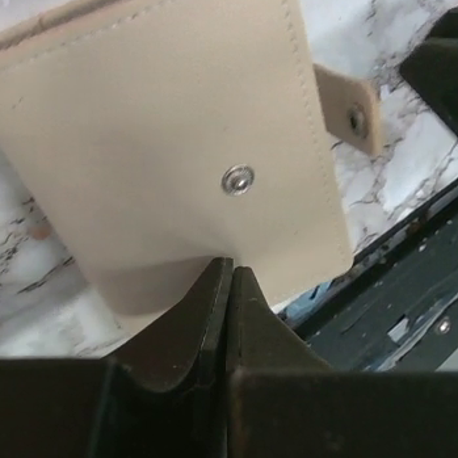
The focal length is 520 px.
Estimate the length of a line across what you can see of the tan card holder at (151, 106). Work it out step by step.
Real size ≈ 8.7 cm
Opposite edges: (47, 215), (331, 72)
Size in the image = √((331 - 47)² + (215 - 72)²) = 318 px
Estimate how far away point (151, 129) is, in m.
0.118
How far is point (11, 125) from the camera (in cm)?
10.9
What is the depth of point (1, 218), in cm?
13.2
